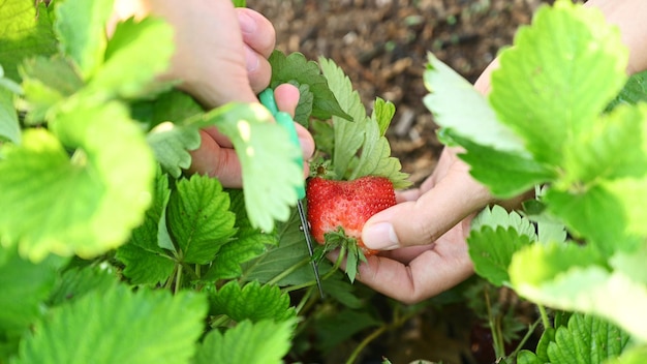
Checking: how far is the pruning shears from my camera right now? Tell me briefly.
Approximately 61.2 cm.
